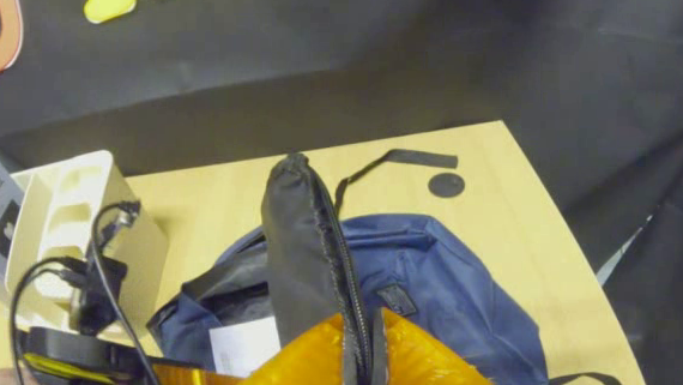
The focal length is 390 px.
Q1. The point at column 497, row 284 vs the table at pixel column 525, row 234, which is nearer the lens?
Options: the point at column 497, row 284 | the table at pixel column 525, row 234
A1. the point at column 497, row 284

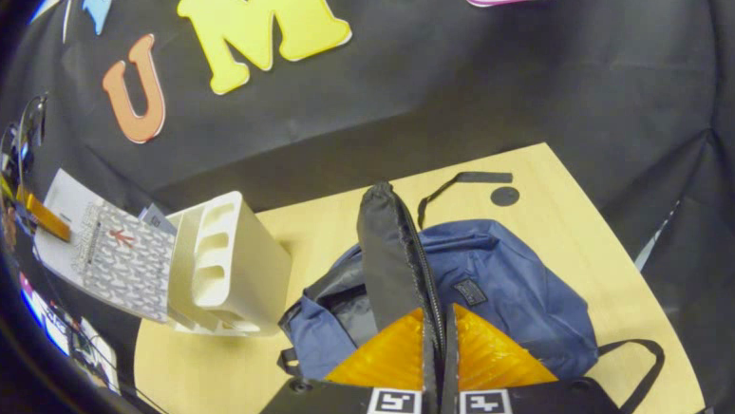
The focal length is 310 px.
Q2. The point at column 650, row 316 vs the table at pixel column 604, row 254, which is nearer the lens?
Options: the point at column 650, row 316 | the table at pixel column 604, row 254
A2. the point at column 650, row 316

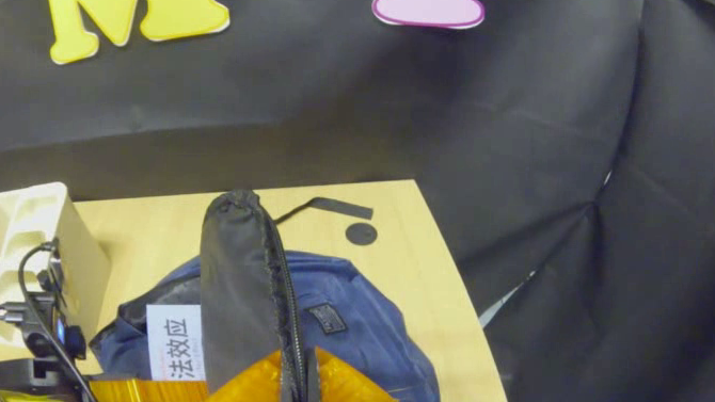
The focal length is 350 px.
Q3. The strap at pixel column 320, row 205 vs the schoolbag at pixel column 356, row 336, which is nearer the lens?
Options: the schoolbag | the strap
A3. the schoolbag

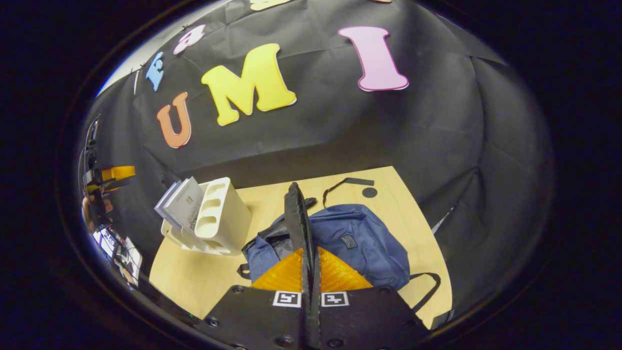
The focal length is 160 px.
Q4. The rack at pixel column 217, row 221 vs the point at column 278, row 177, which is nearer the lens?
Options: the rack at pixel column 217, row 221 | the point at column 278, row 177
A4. the rack at pixel column 217, row 221

